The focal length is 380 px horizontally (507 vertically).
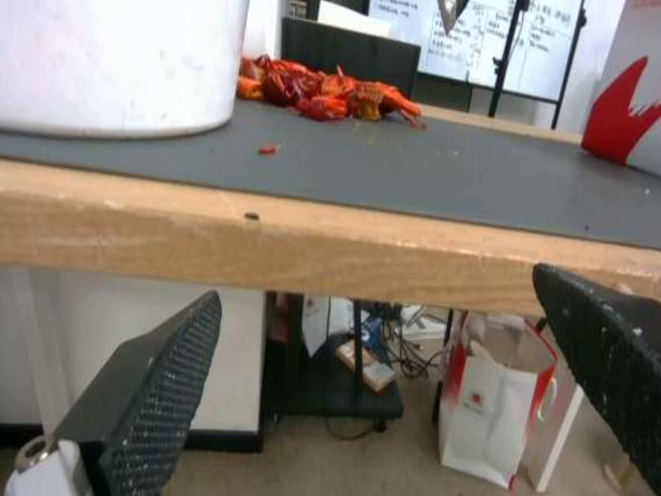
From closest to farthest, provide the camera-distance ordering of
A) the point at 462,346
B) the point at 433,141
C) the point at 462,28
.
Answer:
the point at 433,141
the point at 462,346
the point at 462,28

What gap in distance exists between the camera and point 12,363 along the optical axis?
2.930 ft

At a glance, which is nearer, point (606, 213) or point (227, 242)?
point (227, 242)

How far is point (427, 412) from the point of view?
1241 mm

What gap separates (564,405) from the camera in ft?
3.203

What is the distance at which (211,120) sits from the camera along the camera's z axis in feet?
0.782

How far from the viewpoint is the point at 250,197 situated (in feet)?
0.550

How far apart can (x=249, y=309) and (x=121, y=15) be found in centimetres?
77.0

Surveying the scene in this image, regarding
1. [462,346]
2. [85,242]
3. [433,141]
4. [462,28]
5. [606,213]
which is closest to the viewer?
[85,242]

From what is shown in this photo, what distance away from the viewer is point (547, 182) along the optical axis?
0.300 metres

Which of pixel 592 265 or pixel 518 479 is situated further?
pixel 518 479

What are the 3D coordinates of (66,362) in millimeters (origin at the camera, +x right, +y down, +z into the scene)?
(-632, 206, 904)

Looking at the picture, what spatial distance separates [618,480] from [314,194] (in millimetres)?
1403

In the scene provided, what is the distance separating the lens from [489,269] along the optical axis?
0.523ft

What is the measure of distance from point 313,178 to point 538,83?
2.928 m

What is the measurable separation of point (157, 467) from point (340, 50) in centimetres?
59.6

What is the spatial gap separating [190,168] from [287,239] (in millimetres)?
66

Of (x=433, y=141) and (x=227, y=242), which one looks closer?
(x=227, y=242)

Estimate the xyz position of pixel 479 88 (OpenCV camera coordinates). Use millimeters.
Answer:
(1034, -830, 2580)

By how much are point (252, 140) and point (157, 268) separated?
121 millimetres

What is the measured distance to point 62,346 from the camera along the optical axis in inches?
35.02

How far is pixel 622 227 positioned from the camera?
222mm

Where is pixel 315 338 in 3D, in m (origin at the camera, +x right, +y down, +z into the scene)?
(-0.050, 0.218, 1.201)
